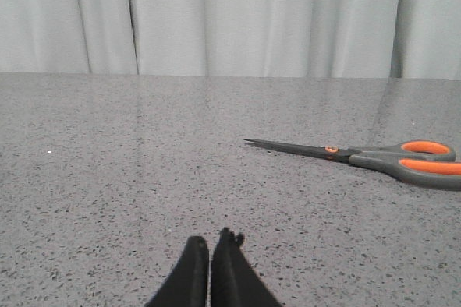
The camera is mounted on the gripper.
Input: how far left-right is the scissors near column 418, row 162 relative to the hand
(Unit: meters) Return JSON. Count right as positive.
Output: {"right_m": 0.172}
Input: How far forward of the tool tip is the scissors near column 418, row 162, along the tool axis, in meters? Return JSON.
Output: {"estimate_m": 0.195}
